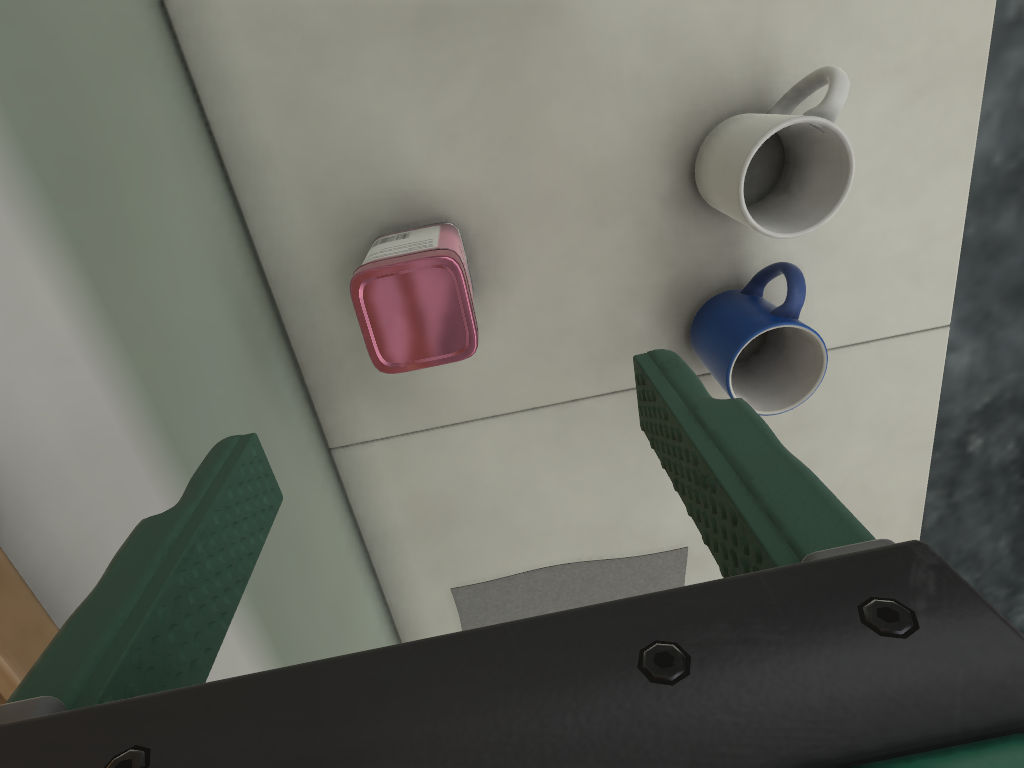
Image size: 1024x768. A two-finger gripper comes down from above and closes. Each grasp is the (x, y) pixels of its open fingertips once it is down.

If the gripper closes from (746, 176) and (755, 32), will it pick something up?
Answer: No

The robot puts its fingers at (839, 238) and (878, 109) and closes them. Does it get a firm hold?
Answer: No

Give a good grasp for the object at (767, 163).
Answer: [[717, 219], [761, 105]]

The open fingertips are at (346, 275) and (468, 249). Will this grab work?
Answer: Yes

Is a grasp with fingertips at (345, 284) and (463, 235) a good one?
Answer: Yes

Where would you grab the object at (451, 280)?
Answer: [[344, 274], [471, 251]]

